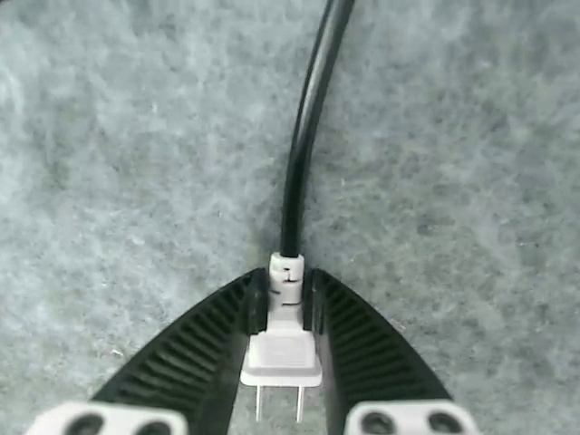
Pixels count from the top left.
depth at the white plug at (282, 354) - 0.122 m
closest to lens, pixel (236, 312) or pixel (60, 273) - pixel (236, 312)
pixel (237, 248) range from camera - 0.122 m
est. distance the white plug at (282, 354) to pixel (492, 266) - 0.068 m
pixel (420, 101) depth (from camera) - 0.104 m
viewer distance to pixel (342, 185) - 0.113 m
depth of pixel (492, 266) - 0.122 m
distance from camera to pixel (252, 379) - 0.122 m
